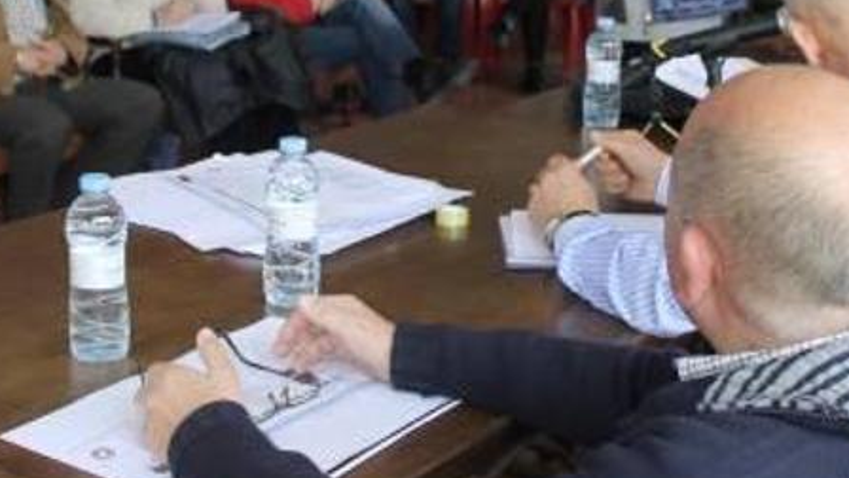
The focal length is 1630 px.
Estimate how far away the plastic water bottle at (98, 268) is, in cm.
187.2
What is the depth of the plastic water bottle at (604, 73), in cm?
310.7
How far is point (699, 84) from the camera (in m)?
3.08
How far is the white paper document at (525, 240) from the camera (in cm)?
224.4
